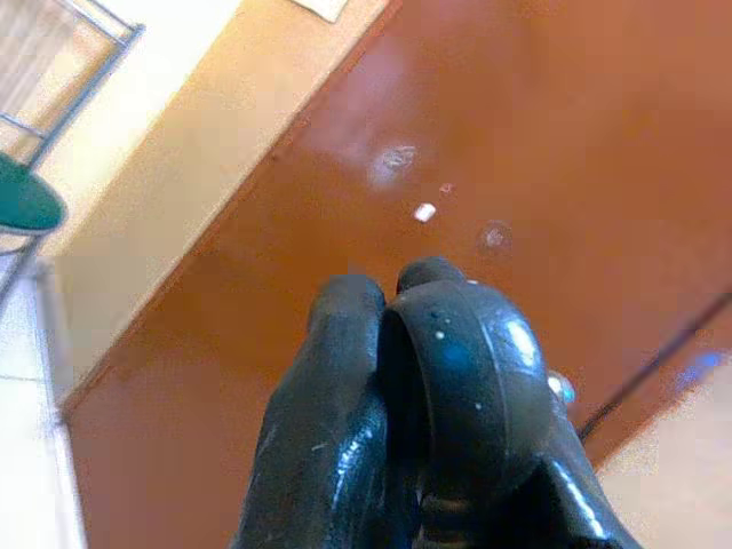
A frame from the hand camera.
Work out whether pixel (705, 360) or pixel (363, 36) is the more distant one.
pixel (363, 36)

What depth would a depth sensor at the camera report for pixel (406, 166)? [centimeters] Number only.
81.8

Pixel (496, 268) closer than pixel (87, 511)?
Yes.

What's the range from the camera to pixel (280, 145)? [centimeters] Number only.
100.2

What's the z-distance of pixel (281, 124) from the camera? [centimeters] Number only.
105.2

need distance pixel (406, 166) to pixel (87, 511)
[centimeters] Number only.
96.8

